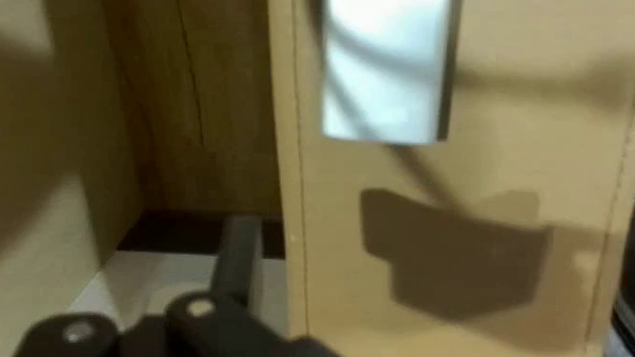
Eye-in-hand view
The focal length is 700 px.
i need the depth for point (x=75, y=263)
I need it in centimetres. 90.5 cm
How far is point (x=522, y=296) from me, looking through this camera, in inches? 9.3 in
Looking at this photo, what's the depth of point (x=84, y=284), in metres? 0.929 m
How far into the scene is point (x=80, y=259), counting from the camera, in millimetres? 915 mm
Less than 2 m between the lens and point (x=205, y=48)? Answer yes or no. Yes
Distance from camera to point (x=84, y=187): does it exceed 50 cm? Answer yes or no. Yes
